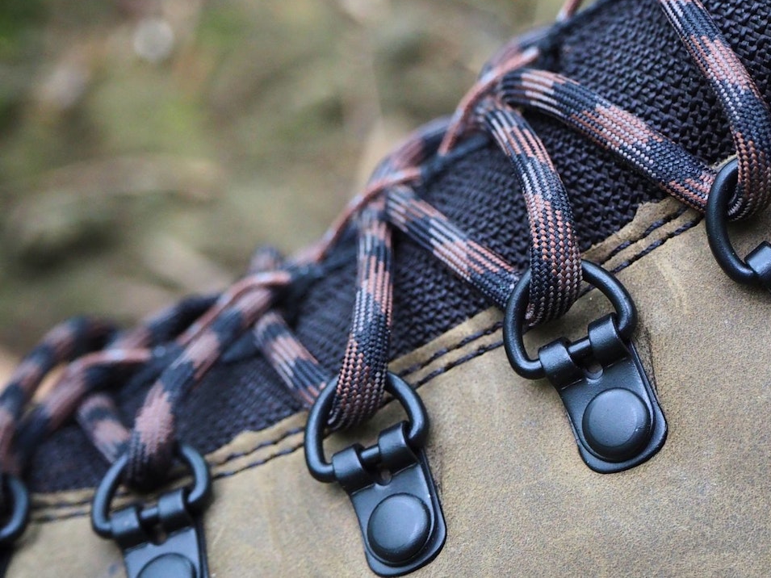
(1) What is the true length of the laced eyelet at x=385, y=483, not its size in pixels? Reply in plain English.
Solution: The overall length of the laced eyelet at x=385, y=483 works out to 2.5 centimetres.
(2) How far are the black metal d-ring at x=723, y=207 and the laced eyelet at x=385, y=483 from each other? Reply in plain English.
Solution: The distance separating the black metal d-ring at x=723, y=207 and the laced eyelet at x=385, y=483 is roughly 5.4 centimetres.
